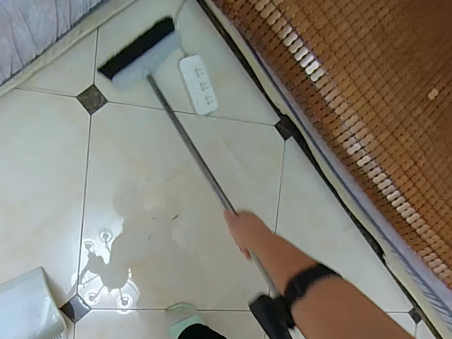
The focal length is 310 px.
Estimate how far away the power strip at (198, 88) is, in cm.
90.6
